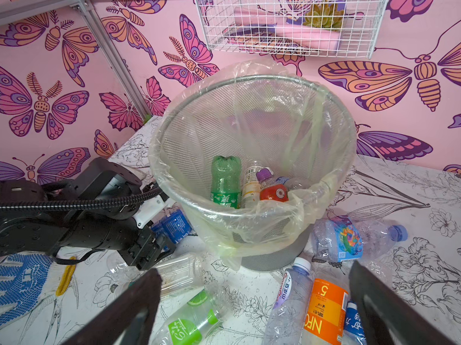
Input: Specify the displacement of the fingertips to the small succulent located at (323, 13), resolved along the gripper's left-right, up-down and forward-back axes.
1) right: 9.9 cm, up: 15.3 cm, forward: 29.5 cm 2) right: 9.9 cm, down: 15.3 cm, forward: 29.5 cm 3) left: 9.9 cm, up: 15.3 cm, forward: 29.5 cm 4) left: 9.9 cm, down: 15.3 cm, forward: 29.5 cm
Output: 1)
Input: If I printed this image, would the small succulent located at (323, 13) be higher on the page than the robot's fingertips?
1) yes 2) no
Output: 1)
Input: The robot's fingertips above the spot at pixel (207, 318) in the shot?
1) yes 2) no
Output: 1)
